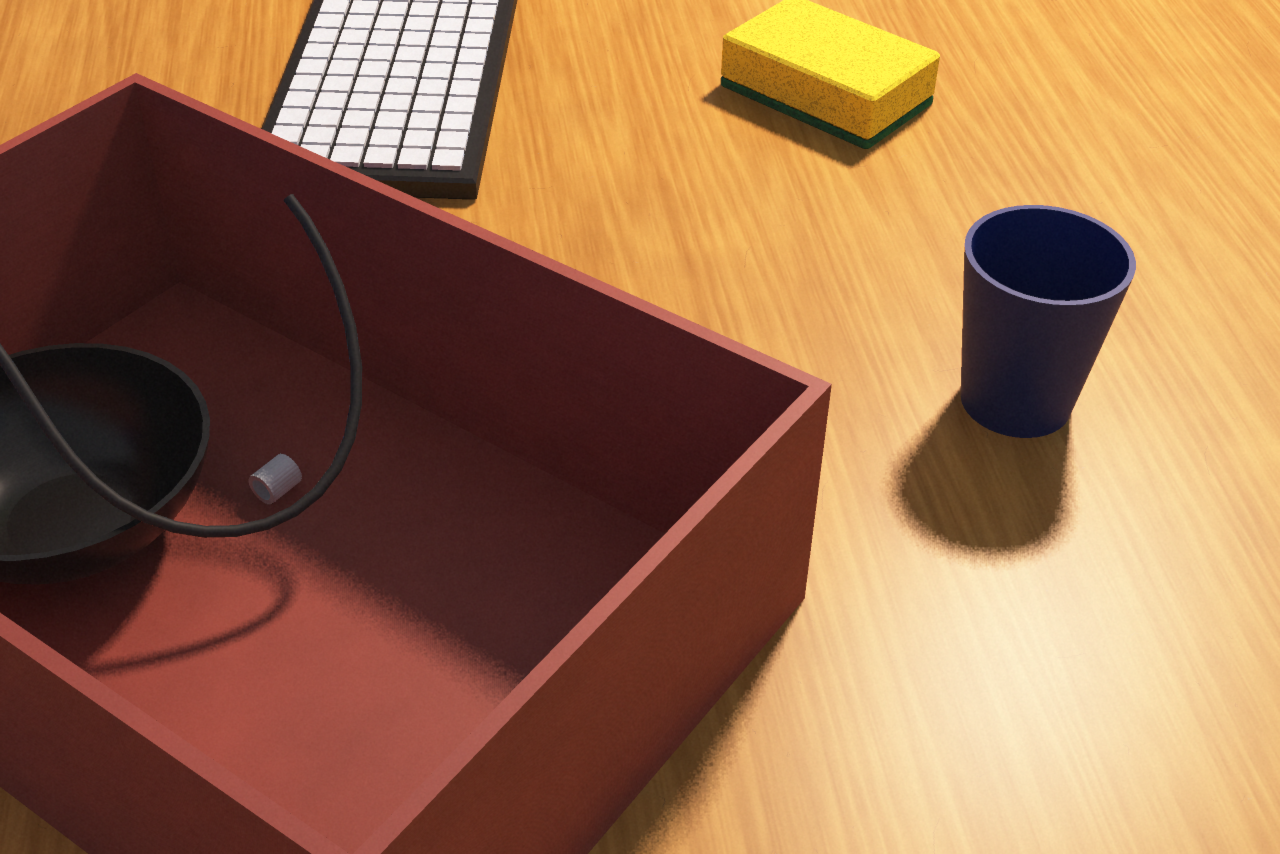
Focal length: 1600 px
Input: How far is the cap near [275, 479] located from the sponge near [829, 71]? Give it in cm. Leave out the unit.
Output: 42.5
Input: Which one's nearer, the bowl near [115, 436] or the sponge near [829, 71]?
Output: bowl
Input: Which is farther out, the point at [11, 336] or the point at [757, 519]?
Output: point at [11, 336]
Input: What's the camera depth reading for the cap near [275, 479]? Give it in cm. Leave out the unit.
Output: 70.3
